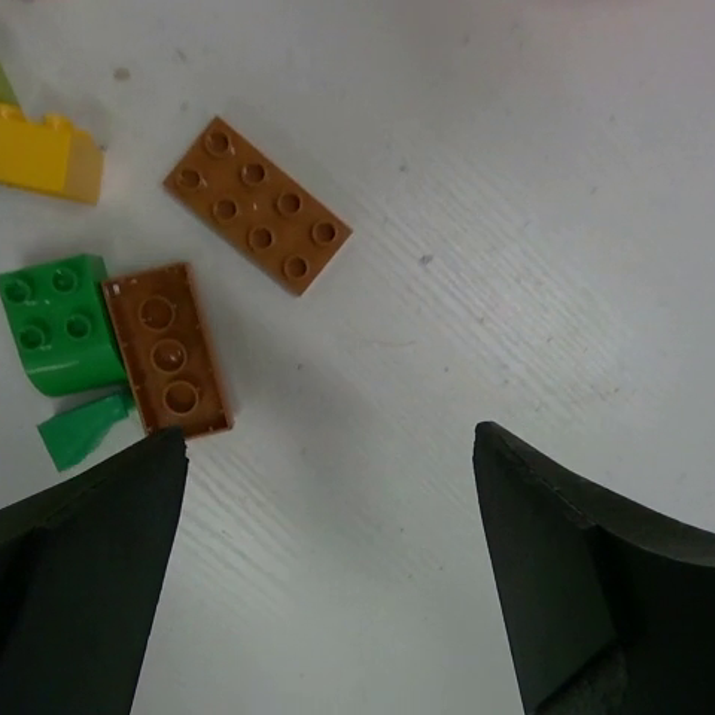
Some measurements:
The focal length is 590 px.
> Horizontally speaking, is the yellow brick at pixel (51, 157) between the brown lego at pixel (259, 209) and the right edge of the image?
no
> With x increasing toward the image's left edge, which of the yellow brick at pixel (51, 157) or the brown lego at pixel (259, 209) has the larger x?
the yellow brick
